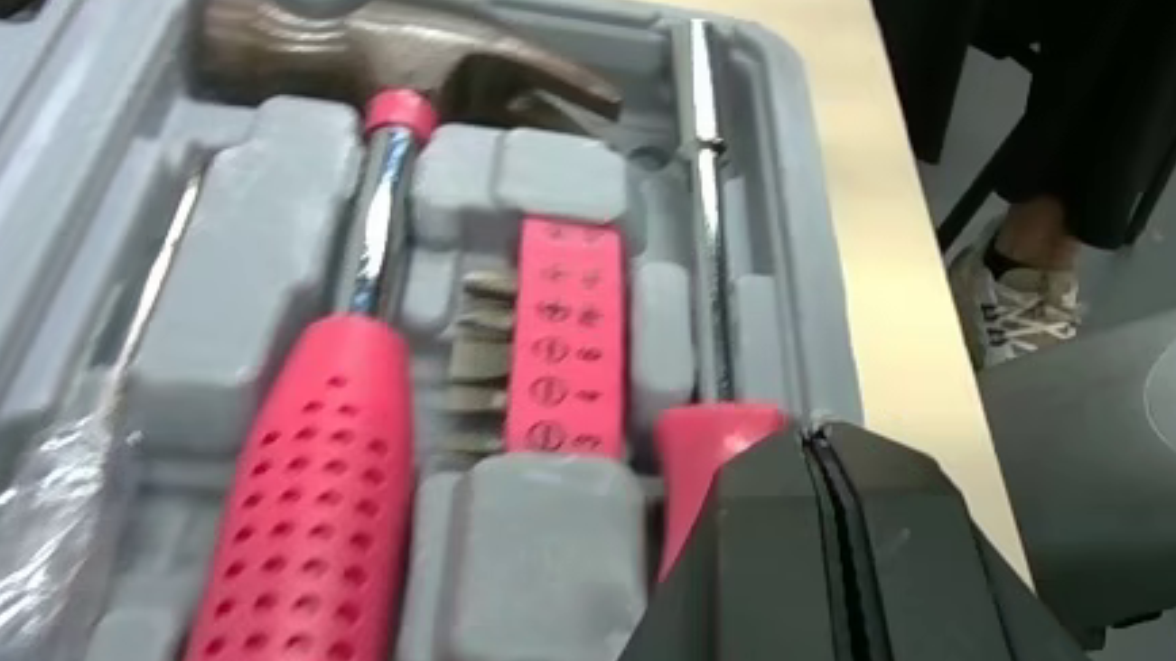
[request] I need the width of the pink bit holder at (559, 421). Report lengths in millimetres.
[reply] 16
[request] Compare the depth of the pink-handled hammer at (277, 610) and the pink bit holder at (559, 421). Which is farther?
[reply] pink bit holder
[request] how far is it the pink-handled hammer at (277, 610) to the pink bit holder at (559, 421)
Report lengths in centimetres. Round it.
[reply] 4
